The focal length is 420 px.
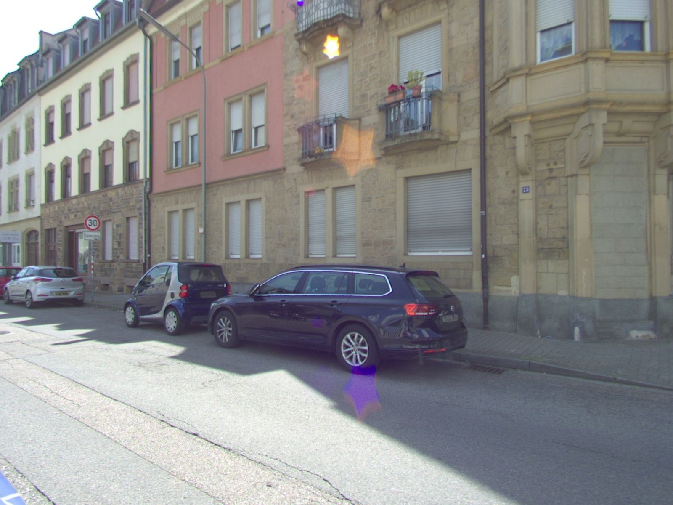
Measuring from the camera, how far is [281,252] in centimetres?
1232

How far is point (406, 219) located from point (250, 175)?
18.0 feet

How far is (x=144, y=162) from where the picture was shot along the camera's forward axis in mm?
16790

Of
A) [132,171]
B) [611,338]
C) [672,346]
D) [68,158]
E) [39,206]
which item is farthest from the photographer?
[39,206]

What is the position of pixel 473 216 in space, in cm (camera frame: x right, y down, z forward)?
(294, -77, 927)

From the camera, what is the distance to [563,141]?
8128 millimetres

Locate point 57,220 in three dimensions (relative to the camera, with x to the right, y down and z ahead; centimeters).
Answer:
(-1544, -172, 2224)

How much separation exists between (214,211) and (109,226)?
793 cm

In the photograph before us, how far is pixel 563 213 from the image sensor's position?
8095 millimetres

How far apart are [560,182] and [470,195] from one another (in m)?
1.72

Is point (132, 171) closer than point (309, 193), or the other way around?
point (309, 193)

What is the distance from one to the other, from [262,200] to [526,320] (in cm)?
794

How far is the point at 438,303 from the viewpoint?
214 inches

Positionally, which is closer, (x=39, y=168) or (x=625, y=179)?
(x=625, y=179)

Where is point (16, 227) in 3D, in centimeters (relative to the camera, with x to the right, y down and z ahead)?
(-2109, -162, 2636)

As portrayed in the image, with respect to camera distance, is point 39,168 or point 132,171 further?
point 39,168

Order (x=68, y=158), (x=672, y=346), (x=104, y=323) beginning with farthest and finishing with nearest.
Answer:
(x=68, y=158)
(x=104, y=323)
(x=672, y=346)

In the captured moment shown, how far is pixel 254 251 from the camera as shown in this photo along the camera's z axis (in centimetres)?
1331

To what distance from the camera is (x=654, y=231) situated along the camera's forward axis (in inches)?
316

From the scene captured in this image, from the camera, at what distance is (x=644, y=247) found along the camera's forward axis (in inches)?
315

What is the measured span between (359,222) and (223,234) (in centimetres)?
538

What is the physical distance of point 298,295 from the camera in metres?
6.34

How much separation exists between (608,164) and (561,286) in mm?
2297
